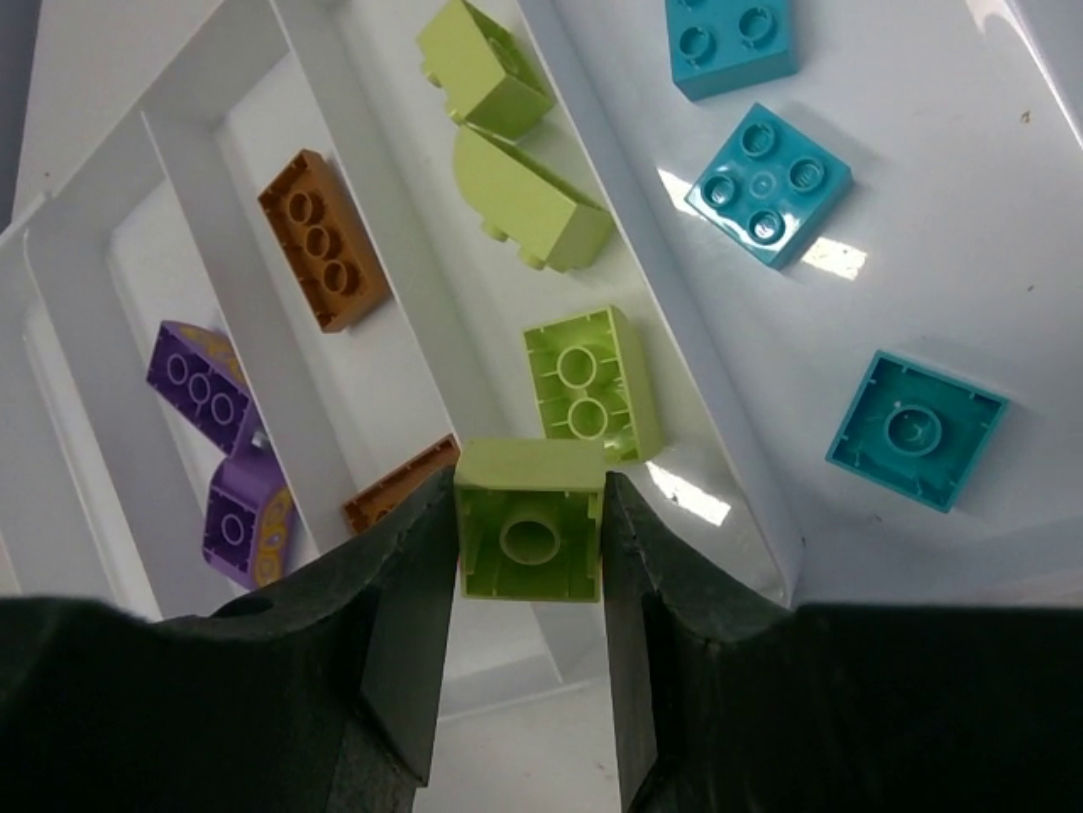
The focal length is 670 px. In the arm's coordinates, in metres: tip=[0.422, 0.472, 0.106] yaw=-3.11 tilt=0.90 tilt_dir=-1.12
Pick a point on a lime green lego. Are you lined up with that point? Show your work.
Lime green lego: at (528, 495)
Going straight down, the gripper lands at: (531, 485)
Gap right in the picture ≈ 0.003 m
Gap up in the picture ≈ -0.001 m
Picture right, in the arm's axes = (cos(yaw), sin(yaw)) = (cos(-3.11), sin(-3.11)) = (-1.000, -0.032)
Picture up, in the arm's axes = (-sin(yaw), cos(yaw)) = (0.032, -1.000)
Move = gap right * picture right + gap up * picture up = 0.003 * (-1.000, -0.032) + (-0.001) * (0.032, -1.000) = (-0.003, 0.001) m
Target = tip + move = (0.422, 0.472) + (-0.003, 0.001) = (0.419, 0.473) m
Distance to move = sqrt((-0.003)^2 + 0.001^2) = 0.003 m
Lined up (within 0.02 m)? 0.003 < 0.02, so yes
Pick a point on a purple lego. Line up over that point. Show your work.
Purple lego: at (193, 373)
Going straight down, the gripper lands at: (531, 485)
Gap right in the picture ≈ -0.195 m
Gap up in the picture ≈ 0.020 m
Picture right, in the arm's axes = (cos(yaw), sin(yaw)) = (cos(-3.11), sin(-3.11)) = (-1.000, -0.032)
Picture up, in the arm's axes = (-sin(yaw), cos(yaw)) = (0.032, -1.000)
Move = gap right * picture right + gap up * picture up = -0.195 * (-1.000, -0.032) + 0.020 * (0.032, -1.000) = (0.196, -0.014) m
Target = tip + move = (0.422, 0.472) + (0.196, -0.014) = (0.618, 0.458) m
Distance to move = sqrt(0.196^2 + (-0.014)^2) = 0.196 m
Lined up already (within 0.02 m)? 0.196 >= 0.02, so no
